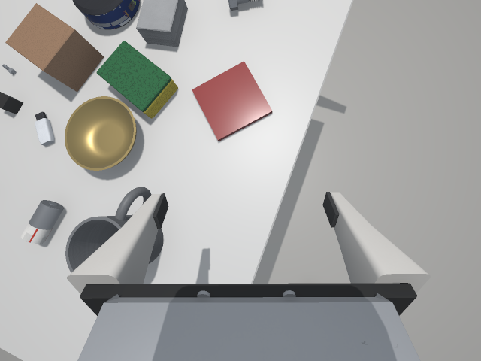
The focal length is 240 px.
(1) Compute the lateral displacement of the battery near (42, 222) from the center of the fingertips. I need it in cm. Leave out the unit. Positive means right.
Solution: -25.3
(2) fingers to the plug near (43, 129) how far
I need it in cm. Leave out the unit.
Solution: 33.7
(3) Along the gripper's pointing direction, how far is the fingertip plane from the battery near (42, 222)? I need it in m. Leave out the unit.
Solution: 0.086
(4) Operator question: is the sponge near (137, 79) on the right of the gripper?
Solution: no
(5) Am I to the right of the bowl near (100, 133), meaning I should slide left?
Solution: yes
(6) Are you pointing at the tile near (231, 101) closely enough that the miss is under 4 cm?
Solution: yes
